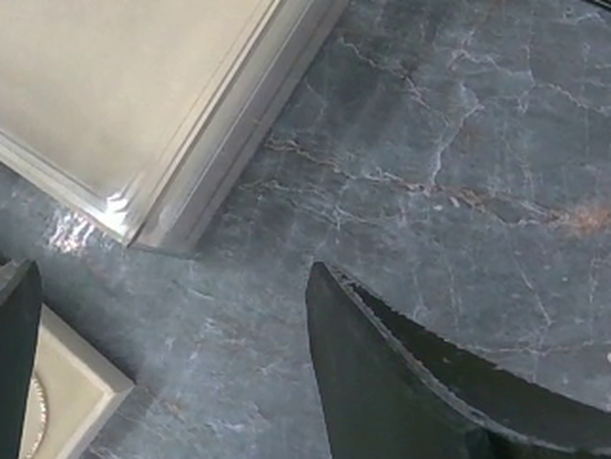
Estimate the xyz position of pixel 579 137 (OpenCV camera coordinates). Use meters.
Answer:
(0.111, -0.039, 0.324)

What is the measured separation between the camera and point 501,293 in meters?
0.320

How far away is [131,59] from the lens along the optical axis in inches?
11.36

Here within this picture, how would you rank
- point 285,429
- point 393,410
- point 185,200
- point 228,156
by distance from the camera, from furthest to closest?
point 285,429
point 228,156
point 185,200
point 393,410

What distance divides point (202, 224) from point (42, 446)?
122 mm

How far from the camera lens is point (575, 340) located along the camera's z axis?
0.317m

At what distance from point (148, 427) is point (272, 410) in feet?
0.177

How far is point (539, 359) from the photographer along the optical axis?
12.48 inches

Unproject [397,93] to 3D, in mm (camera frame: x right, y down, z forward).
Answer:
(39, -59, 328)

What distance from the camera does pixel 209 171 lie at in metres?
0.258

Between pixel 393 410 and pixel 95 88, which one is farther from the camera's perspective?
pixel 95 88

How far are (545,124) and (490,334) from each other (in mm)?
90

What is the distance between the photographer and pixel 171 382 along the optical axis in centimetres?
32.1

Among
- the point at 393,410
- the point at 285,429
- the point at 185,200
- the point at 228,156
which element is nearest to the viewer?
the point at 393,410

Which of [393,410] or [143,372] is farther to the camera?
[143,372]

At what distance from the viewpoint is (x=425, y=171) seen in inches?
12.80

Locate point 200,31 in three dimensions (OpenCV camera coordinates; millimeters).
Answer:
(-42, -79, 288)

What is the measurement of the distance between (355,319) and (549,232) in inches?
8.86

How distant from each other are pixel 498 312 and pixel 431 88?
0.097 meters

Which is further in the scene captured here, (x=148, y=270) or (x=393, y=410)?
(x=148, y=270)

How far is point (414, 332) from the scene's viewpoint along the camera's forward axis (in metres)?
0.109

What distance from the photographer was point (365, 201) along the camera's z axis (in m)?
0.325
